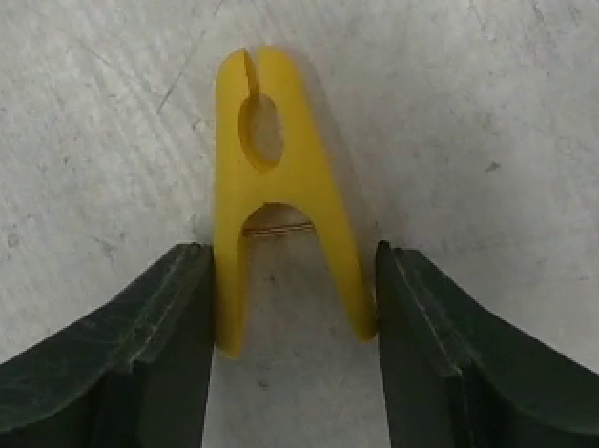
<question>How far does the spot at pixel [393, 283] lie from the point of view of this shot?
A) 124 millimetres
B) 214 millimetres</question>
<answer>A</answer>
<question>In three-dimensional space, how far apart are the spot at pixel [103, 201] and the spot at pixel [447, 159]?
A) 114 millimetres
B) 69 millimetres</question>
<answer>B</answer>
<question>Looking at this photo, what's the depth of the spot at pixel [447, 159]?
A) 290 millimetres
B) 146 millimetres</question>
<answer>B</answer>
<question>Estimate the distance between the camera and the spot at pixel [432, 325].
A) 67 millimetres
B) 100 millimetres
C) 148 millimetres</question>
<answer>B</answer>
<question>I want to know how far the spot at pixel [475, 357] is from the camera.
A) 88 millimetres
B) 171 millimetres
C) 333 millimetres</question>
<answer>A</answer>
<question>How far is the spot at pixel [393, 283] from the spot at pixel [224, 109]?
A) 66 millimetres
B) 45 millimetres</question>
<answer>B</answer>
